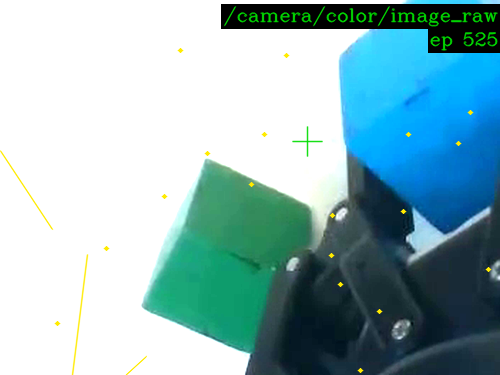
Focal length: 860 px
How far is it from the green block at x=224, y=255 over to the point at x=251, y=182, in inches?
2

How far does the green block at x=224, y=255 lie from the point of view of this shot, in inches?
13

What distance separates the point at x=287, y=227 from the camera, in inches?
14

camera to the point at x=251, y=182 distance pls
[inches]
14

